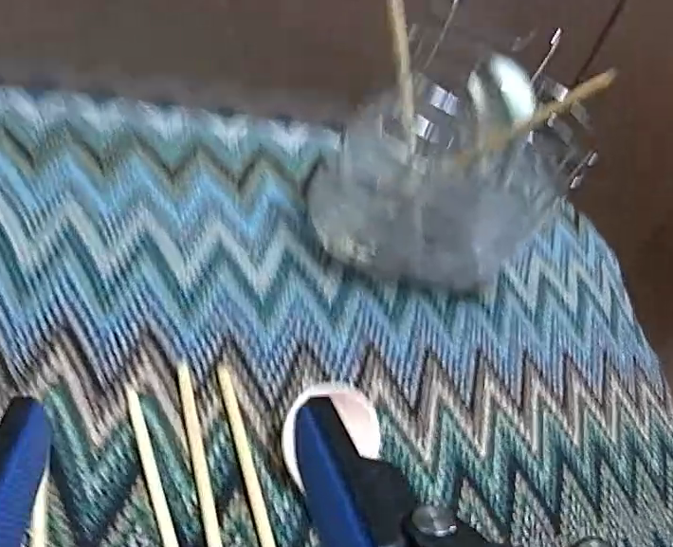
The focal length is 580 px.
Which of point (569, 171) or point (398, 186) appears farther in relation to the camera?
point (569, 171)

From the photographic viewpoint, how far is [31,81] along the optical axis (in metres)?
0.361

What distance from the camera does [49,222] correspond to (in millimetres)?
295

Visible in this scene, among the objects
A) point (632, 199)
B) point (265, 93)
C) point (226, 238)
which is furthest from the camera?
point (632, 199)

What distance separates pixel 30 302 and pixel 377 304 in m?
0.201

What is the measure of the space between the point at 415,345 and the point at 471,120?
0.133 m

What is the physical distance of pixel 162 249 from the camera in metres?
0.316

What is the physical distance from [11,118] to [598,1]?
47.1 centimetres

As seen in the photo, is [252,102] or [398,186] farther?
[252,102]

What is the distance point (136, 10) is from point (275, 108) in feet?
0.437

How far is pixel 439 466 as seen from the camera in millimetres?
298

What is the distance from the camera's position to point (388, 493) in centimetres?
9.2

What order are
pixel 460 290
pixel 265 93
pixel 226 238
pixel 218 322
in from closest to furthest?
pixel 218 322 < pixel 226 238 < pixel 460 290 < pixel 265 93

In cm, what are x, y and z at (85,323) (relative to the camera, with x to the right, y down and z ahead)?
(-12.1, 2.5, 26.5)

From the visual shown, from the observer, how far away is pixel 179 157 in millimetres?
373

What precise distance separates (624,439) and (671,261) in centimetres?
51.4

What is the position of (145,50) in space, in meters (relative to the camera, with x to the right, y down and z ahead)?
(-0.127, -0.157, 0.370)

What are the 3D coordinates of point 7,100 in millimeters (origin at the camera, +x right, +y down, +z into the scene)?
(-224, -123, 346)

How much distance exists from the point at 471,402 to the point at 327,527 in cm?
25.7

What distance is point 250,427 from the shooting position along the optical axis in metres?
0.269

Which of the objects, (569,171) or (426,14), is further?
(426,14)

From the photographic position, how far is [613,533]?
316 mm

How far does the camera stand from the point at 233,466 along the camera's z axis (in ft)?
0.823
